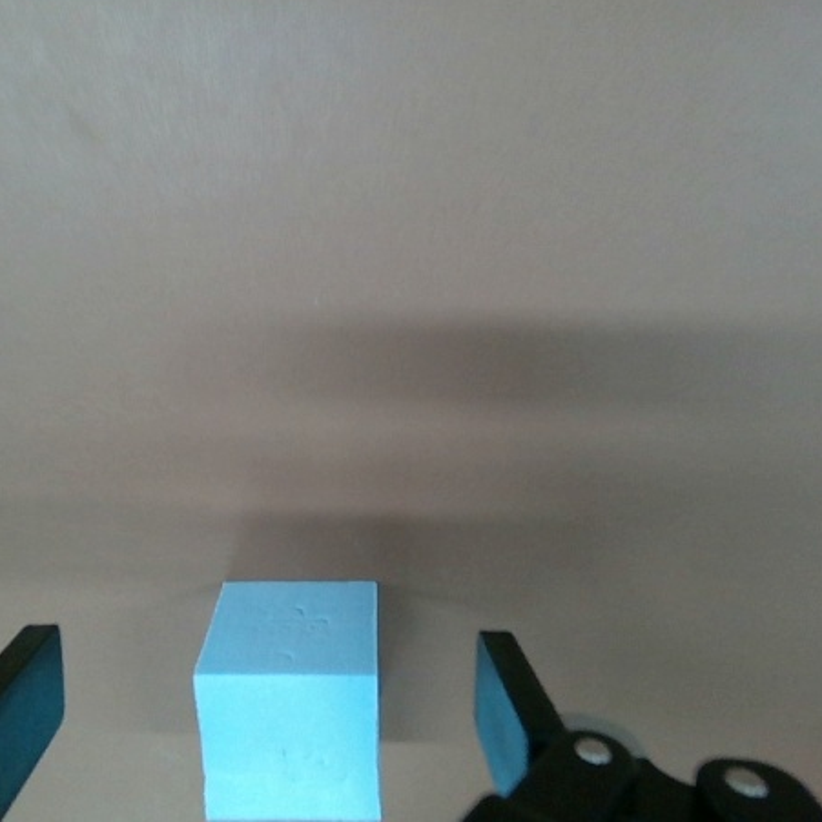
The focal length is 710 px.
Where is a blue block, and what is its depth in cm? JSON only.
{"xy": [290, 695], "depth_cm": 22.3}
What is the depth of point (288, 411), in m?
0.26
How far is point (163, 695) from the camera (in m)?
0.29
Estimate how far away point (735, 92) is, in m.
0.23
